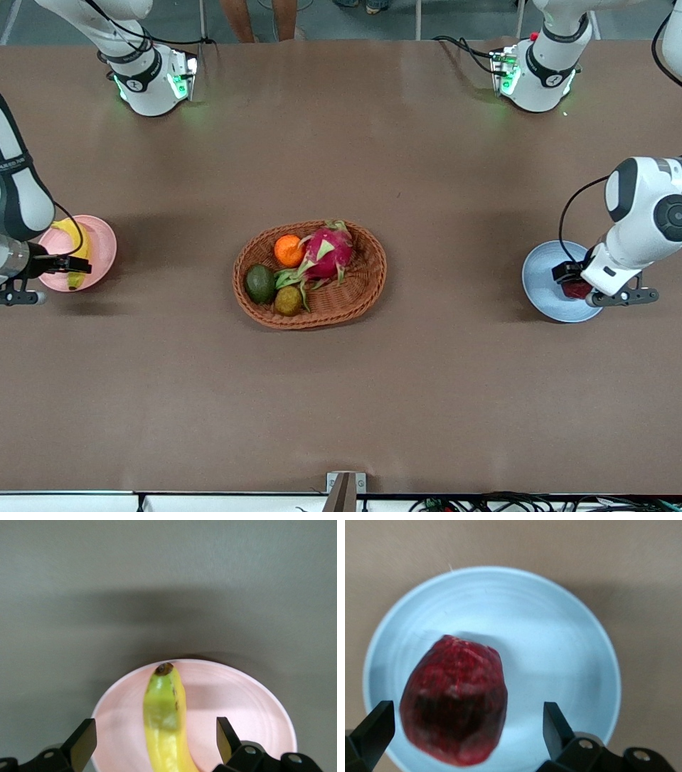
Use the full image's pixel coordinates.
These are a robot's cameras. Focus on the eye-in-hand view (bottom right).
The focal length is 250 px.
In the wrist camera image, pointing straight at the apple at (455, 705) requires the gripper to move up.
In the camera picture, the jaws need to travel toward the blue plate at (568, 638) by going up.
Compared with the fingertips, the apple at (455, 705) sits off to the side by 0.5cm to the left.
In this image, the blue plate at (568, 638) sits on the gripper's right.
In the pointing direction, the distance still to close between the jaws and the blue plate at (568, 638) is 4.0cm.
